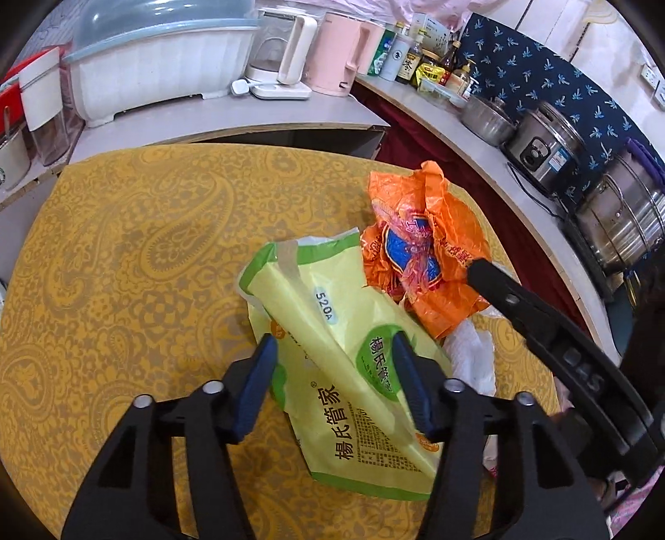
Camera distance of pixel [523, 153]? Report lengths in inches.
21.6 inches
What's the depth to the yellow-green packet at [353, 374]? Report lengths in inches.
3.5 inches
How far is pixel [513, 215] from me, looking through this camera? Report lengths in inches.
17.7 inches
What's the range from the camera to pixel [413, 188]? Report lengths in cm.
20.7 centimetres
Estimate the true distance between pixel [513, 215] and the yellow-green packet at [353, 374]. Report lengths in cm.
55.0 centimetres
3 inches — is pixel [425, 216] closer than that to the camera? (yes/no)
No
